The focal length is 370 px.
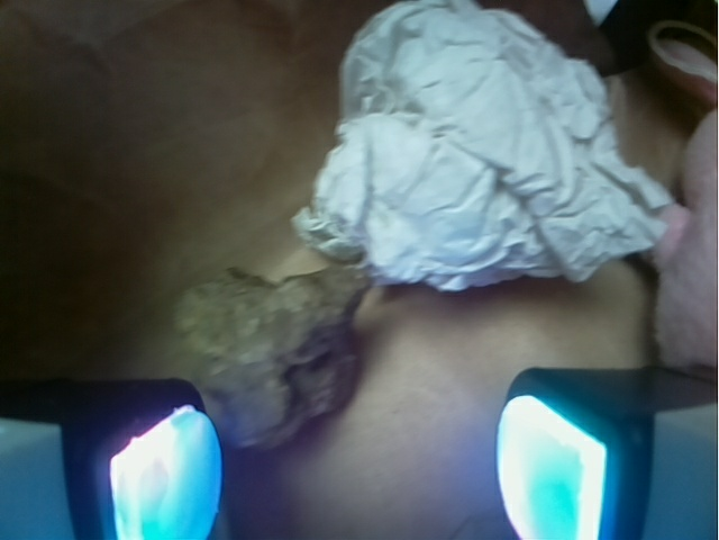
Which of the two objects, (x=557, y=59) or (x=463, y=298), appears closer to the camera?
(x=557, y=59)

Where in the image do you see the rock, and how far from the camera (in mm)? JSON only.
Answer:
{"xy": [274, 350], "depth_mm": 59}

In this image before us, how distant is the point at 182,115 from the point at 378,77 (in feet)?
0.138

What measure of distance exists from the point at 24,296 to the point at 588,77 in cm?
11.5

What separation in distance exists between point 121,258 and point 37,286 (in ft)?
0.060

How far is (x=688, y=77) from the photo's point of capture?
7.5 centimetres

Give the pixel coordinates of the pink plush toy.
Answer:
[692,270]

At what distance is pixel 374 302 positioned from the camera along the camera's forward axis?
0.085 metres

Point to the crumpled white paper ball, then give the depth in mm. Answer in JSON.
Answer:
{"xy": [484, 156], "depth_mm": 49}

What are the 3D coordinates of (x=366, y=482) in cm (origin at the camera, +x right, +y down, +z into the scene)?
(0.5, 4.0, 7.1)

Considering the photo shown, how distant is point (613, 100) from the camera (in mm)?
88

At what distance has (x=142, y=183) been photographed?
0.079 m

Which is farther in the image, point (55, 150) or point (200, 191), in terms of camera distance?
point (200, 191)

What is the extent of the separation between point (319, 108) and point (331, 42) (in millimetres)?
15

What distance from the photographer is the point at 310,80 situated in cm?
8.2

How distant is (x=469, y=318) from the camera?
0.258ft

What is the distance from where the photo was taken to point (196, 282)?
3.66 inches

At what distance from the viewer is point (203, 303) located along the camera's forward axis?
67mm

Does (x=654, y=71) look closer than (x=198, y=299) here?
No

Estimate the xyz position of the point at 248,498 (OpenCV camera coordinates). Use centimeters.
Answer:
(-1.9, 4.6, 7.4)
